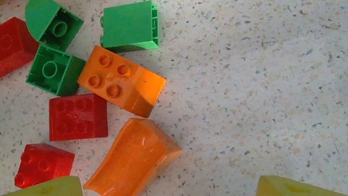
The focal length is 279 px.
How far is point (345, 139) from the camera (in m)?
0.166
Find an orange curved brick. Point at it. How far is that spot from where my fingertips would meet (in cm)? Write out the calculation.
Where the fingertips would meet: pixel (168, 189), depth ~ 9.3 cm
Orange curved brick: pixel (131, 165), depth ~ 17.6 cm
Ahead = object depth - fingertip depth = 17.6 - 9.3 = 8.3 cm
Right of the fingertips ~ -2.2 cm
Down from the fingertips ~ 1.5 cm
Straight-line distance = sqrt(ahead**2 + right**2 + down**2) = sqrt(8.3**2 + (-2.2)**2 + 1.5**2) = 8.7 cm
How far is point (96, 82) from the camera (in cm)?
19.2
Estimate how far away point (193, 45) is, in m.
0.201
